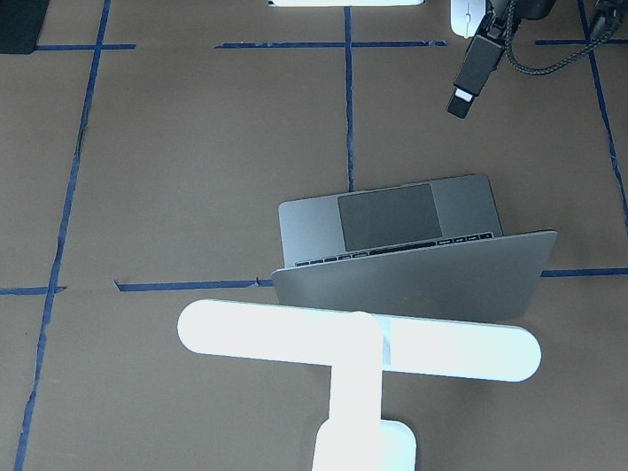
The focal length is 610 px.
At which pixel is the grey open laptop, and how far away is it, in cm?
(439, 253), 64.2 cm
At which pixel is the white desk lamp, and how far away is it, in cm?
(363, 469), 41.6 cm
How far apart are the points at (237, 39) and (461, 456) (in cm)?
71.2
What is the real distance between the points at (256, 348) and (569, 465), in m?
0.481
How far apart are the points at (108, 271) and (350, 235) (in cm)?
32.8
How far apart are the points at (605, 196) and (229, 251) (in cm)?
54.8
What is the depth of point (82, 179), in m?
0.880
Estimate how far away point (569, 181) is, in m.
0.916
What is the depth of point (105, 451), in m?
0.734
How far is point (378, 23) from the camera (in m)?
1.016
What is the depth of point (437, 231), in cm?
85.8
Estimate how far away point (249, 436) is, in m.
0.751
